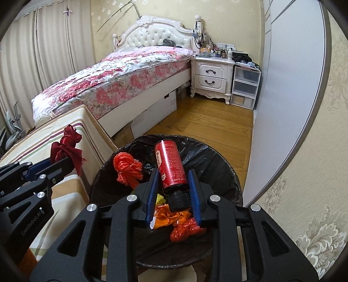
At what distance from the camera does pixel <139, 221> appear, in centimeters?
6.3 cm
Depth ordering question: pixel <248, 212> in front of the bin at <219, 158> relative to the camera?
yes
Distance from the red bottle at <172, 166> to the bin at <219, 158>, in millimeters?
163 mm
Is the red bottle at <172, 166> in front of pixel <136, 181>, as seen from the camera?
yes
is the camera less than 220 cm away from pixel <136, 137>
yes
